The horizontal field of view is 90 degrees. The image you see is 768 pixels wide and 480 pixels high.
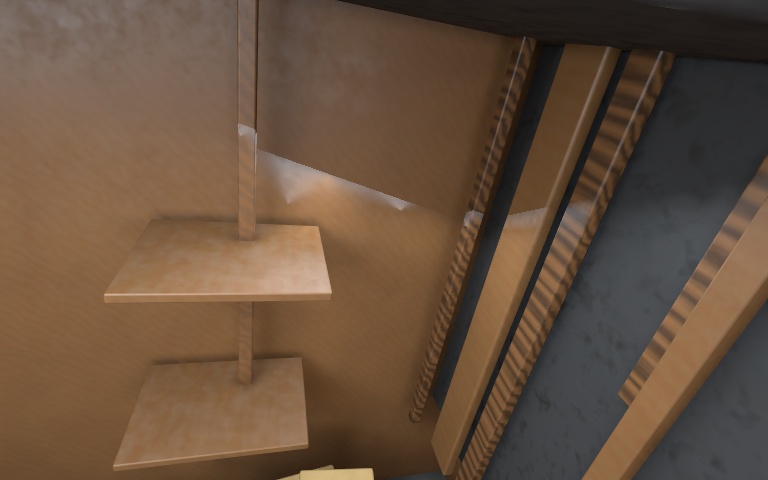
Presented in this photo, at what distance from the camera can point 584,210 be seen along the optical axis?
104.0cm

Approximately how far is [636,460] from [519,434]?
20.23 inches

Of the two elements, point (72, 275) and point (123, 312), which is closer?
point (72, 275)

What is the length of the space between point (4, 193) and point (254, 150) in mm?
770

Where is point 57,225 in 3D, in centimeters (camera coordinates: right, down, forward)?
(-104.3, -4.6, 123.5)

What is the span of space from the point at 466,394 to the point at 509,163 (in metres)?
0.95

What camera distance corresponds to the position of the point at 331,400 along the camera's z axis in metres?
1.93

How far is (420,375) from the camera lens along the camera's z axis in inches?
71.63

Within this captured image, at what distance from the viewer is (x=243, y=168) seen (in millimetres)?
1136

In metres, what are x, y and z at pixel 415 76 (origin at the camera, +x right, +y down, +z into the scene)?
(0.104, -0.540, 1.277)

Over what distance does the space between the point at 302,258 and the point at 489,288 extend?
2.335 ft

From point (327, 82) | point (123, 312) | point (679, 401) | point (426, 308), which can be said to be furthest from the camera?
point (426, 308)

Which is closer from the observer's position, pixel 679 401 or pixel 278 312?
pixel 679 401

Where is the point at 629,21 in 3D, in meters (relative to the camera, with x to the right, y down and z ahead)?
(0.351, -0.312, 0.553)

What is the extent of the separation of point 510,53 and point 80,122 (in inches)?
53.30

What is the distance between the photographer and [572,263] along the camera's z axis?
43.12 inches

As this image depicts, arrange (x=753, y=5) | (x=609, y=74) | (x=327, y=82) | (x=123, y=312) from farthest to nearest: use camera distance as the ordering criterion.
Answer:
(x=123, y=312) → (x=327, y=82) → (x=609, y=74) → (x=753, y=5)

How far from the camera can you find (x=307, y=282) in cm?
110.0

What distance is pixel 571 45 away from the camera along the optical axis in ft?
3.61

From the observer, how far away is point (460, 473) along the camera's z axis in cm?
163.7

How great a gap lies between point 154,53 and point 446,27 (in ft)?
2.84

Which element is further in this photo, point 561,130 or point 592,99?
point 561,130

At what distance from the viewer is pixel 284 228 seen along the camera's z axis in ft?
4.49
